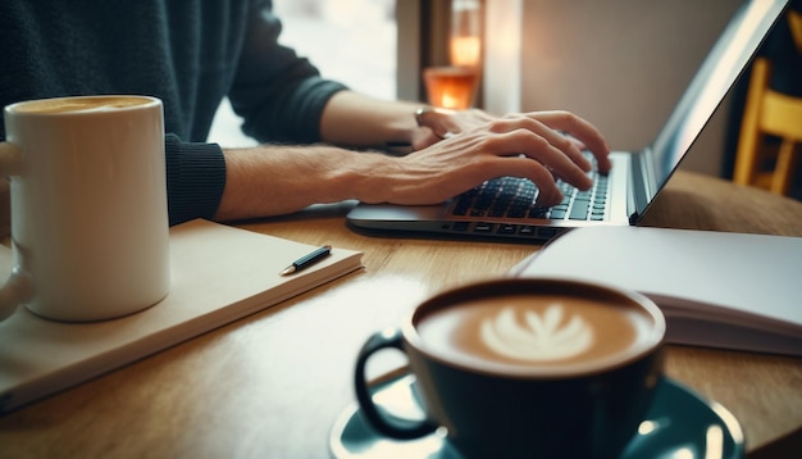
camera range to the ribbed sweater cuff at pixel (194, 180): 114 cm
the laptop keyboard range from camera: 119 cm
closer one (the pen, the spot at (245, 63)): The pen
the laptop keyboard at pixel (525, 196) to the spot at (94, 51) straight line: 56 cm
the spot at (92, 51) camera distance: 141 cm
measured depth of the spot at (598, 394): 68 cm
